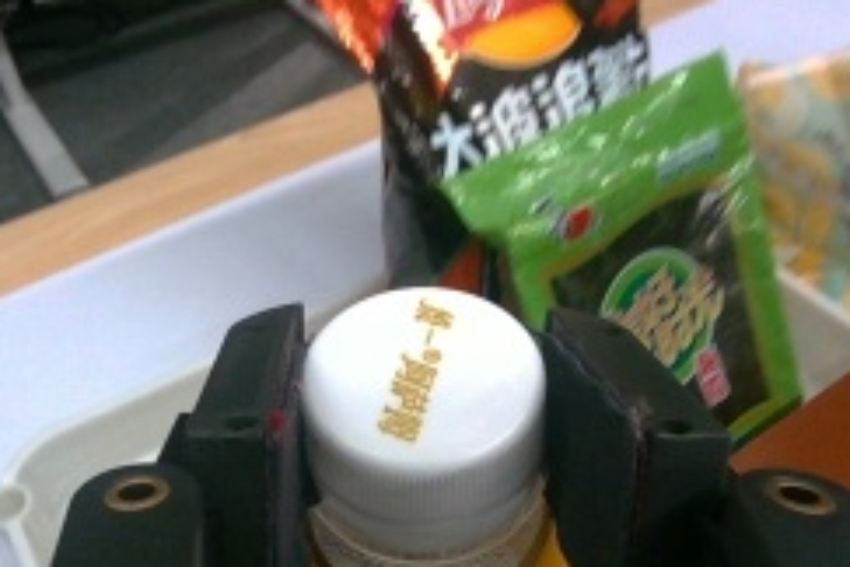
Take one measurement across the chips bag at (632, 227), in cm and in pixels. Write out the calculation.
Real size: about 12.2 cm
Endpoints: (581, 120), (725, 420)
Size in the image = sqrt((725 - 581)^2 + (420 - 120)^2) = 333 px
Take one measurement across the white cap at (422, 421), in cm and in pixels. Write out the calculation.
Real size: about 2.8 cm
Endpoints: (309, 421), (540, 421)
Size in the image = 540 - 309 = 231 px
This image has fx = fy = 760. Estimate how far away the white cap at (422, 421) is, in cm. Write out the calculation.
Depth = focal length * real size / size in the image = 760 * 2.8 / 231 = 9.2 cm
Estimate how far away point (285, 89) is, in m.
1.682
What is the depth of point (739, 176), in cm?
26.4
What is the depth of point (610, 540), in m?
0.079
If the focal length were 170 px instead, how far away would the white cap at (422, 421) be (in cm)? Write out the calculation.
Depth = focal length * real size / size in the image = 170 * 2.8 / 231 = 2.1 cm
